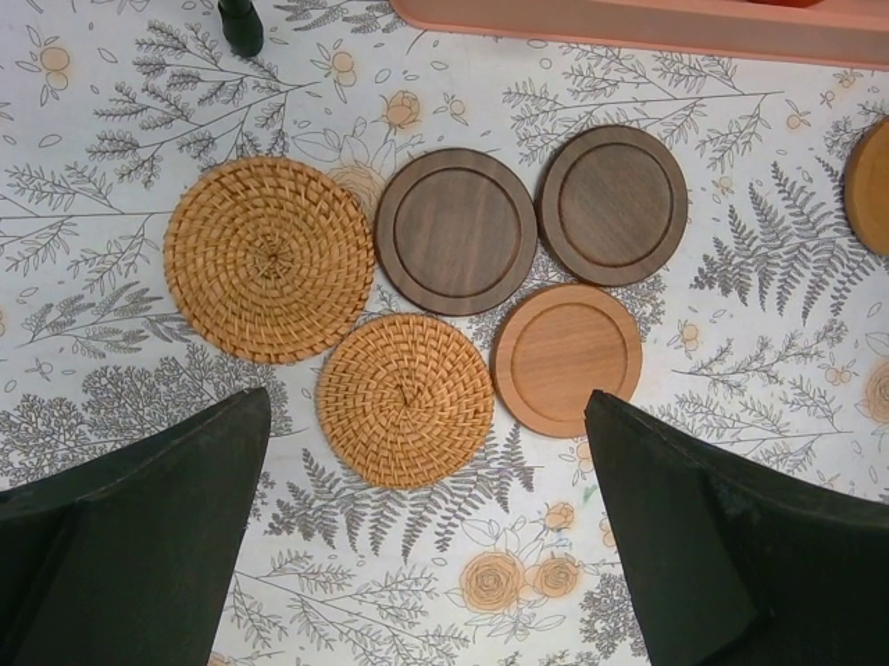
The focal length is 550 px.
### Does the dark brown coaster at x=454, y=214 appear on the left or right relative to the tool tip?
right

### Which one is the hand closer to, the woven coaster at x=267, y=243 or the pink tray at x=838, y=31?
the woven coaster

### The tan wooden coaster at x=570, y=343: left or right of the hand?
right

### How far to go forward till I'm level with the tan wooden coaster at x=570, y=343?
11.6 cm

